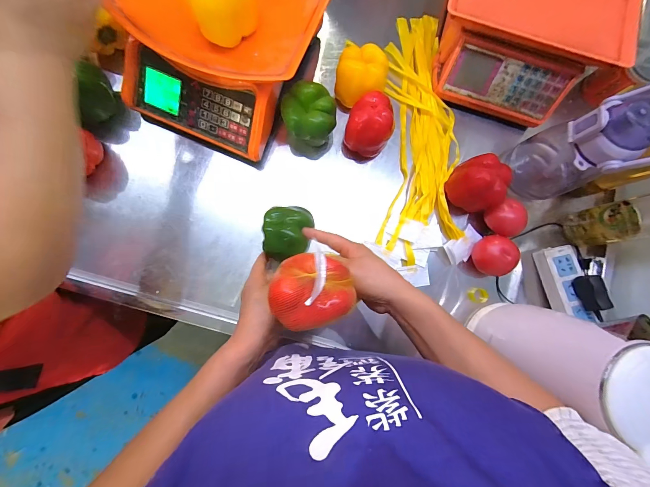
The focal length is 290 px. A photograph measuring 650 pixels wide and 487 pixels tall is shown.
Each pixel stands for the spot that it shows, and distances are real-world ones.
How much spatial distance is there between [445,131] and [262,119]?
333 millimetres

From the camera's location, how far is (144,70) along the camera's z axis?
0.444 m

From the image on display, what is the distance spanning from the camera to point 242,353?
1.092ft

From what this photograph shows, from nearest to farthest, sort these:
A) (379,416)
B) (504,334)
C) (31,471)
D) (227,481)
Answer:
(227,481), (379,416), (504,334), (31,471)

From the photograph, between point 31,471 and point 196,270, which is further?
point 31,471

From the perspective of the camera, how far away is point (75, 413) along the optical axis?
1.219m

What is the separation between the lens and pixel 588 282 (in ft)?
1.541

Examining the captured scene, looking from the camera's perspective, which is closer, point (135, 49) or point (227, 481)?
point (227, 481)

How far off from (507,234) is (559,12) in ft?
1.192

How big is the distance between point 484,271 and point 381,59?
1.303 ft

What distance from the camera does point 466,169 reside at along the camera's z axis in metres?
0.479

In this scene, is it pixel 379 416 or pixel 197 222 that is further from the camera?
pixel 197 222

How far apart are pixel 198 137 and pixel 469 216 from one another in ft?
1.697

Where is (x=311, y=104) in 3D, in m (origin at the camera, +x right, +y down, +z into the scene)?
(-0.022, -0.219, 0.452)

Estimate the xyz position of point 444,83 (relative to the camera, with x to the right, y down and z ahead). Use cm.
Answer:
(21.6, -29.0, 51.8)

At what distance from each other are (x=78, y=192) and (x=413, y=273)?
47.9 centimetres

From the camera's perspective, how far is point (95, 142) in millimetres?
467

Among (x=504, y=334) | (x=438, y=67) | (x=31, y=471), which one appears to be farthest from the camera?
(x=31, y=471)

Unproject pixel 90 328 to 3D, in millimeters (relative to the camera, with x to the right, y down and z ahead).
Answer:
(-407, 148, 498)

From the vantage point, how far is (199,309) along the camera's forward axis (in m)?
0.465

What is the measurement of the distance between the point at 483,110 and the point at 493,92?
3.3 cm

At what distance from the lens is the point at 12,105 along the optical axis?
26.8 centimetres

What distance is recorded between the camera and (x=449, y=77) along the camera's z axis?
511 mm
